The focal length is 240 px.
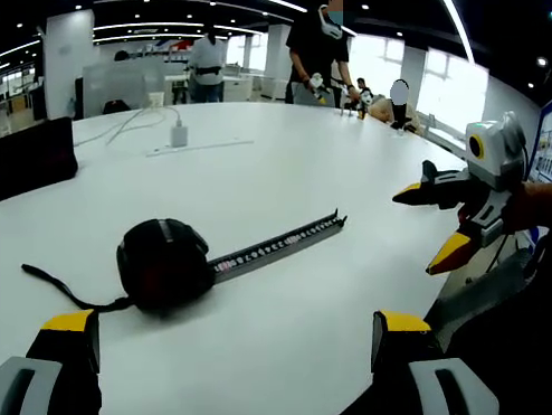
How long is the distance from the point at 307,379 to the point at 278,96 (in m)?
6.073

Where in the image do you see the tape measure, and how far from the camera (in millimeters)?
[164,264], 177 millimeters

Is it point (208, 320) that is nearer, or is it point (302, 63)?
point (208, 320)

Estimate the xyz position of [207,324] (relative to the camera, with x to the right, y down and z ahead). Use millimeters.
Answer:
(-66, 119, 211)

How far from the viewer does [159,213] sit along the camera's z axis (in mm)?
335

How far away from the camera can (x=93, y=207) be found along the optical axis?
0.312 metres

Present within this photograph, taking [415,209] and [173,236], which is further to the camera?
[415,209]

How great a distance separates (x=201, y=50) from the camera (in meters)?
2.522

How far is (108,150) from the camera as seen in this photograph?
0.501 m

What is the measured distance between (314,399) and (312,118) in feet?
3.867

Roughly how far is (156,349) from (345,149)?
0.774 m

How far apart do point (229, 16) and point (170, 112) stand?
637.6cm

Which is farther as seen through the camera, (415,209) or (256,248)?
(415,209)

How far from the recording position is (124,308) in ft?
0.634

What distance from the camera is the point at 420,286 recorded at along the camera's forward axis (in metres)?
0.295

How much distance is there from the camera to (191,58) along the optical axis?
260.8cm

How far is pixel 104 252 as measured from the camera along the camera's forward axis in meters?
0.248

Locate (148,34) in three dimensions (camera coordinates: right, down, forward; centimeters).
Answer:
(-325.1, -474.6, 441.8)
